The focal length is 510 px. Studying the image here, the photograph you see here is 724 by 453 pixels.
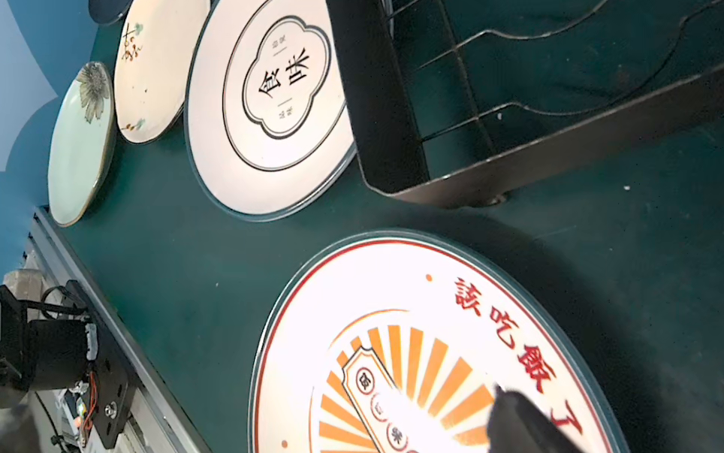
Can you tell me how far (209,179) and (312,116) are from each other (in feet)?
0.333

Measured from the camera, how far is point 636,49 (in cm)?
22.9

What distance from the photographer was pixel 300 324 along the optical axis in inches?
12.64

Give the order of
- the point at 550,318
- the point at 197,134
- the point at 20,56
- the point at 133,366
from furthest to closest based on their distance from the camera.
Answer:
the point at 20,56
the point at 133,366
the point at 197,134
the point at 550,318

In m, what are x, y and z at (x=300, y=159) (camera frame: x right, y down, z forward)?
(-0.042, -0.042, 0.332)

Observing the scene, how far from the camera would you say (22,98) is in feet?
2.079

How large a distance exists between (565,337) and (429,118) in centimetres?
11.8

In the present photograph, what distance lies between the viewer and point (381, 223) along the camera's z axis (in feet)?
0.994

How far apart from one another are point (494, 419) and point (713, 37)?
182mm

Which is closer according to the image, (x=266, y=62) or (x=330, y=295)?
(x=330, y=295)

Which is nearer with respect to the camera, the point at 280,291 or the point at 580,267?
the point at 580,267

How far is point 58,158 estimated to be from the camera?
617 mm

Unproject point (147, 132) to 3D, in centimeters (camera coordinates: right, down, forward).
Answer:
(-21.3, -8.6, 46.6)

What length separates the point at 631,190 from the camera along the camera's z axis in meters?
0.230

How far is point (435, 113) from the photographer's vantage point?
28.2 cm

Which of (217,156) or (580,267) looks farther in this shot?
(217,156)

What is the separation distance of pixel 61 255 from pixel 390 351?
1.685 feet

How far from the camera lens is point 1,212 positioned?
67.0 centimetres

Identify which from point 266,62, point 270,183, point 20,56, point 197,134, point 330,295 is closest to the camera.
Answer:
point 330,295

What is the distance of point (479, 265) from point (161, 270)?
0.313 m

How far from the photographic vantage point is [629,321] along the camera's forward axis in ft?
0.751

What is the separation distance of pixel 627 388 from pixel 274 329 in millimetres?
181

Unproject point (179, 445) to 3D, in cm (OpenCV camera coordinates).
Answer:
(-14.4, 15.7, 40.3)
